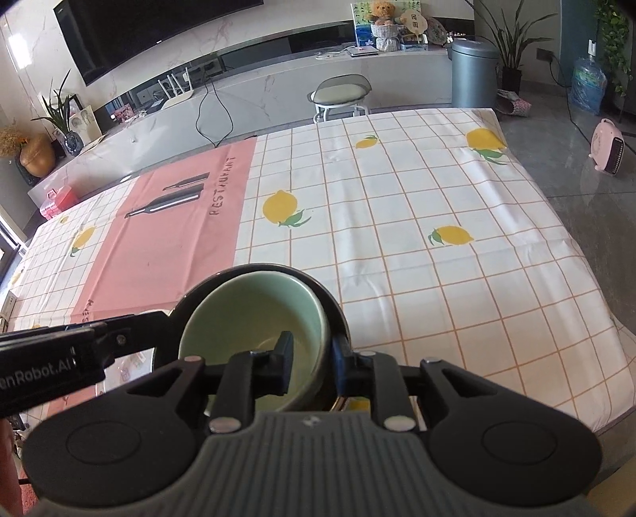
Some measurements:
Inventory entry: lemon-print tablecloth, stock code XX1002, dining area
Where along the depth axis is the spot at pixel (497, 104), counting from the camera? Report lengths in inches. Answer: 45.1 in
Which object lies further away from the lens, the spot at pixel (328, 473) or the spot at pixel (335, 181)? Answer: The spot at pixel (335, 181)
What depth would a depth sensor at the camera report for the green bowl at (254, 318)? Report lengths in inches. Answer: 6.9 in
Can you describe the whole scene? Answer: A black gripper reaches toward a pale green bowl nested in a darker one, on a table covered with a white grid cloth printed with lemons and a pink band. Behind the table are a stool, a grey bin and a long, low marble-look TV cabinet with a television above it. Potted plants, a large water bottle and a small pink device can also be seen around the room.
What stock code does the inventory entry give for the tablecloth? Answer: XX1002
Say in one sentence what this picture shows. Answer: A robotic gripper is at a pair of nested bowls on a lemon-patterned tablecloth in a living room.
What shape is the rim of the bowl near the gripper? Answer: Round
